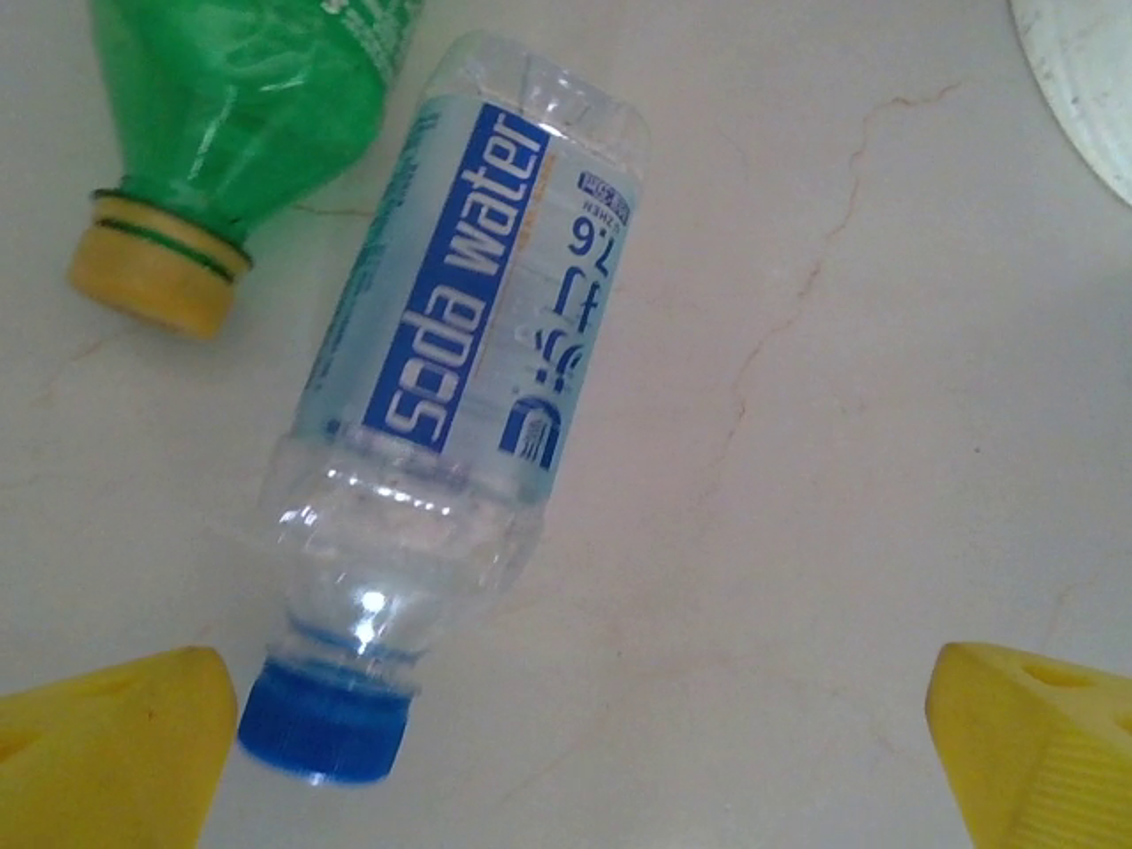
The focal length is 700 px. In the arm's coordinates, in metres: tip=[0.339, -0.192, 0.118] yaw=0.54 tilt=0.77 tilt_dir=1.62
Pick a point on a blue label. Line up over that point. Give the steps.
Blue label: at (446, 319)
Going straight down, the gripper lands at: (425, 632)
Error right in the picture: about -0.010 m, after correcting for the viewing angle (in raw pixels, the point is right of the landing spot)
Error up in the picture: about 0.063 m
Picture right, in the arm's axes = (cos(yaw), sin(yaw)) = (cos(0.54), sin(0.54)) = (0.858, 0.514)
Picture up, in the arm's axes = (-sin(yaw), cos(yaw)) = (-0.514, 0.858)
Move = error right * picture right + error up * picture up = -0.010 * (0.858, 0.514) + 0.063 * (-0.514, 0.858) = (-0.041, 0.049) m
New position = tip + move = (0.339, -0.192) + (-0.041, 0.049) = (0.298, -0.143) m
Distance to move = sqrt((-0.041)^2 + 0.049^2) = 0.064 m
Lined up before the move (within 0.02 m)? 0.064 >= 0.02, so no
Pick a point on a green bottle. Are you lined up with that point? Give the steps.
Green bottle: at (244, 101)
Going straight down, the gripper lands at: (425, 632)
Error right in the picture: about -0.050 m
Error up in the picture: about 0.106 m
Picture right, in the arm's axes = (cos(yaw), sin(yaw)) = (cos(0.54), sin(0.54)) = (0.858, 0.514)
Picture up, in the arm's axes = (-sin(yaw), cos(yaw)) = (-0.514, 0.858)
Move = error right * picture right + error up * picture up = -0.050 * (0.858, 0.514) + 0.106 * (-0.514, 0.858) = (-0.097, 0.065) m
New position = tip + move = (0.339, -0.192) + (-0.097, 0.065) = (0.242, -0.127) m
Distance to move = sqrt((-0.097)^2 + 0.065^2) = 0.117 m
Lined up (within 0.02 m)? 0.117 >= 0.02, so no
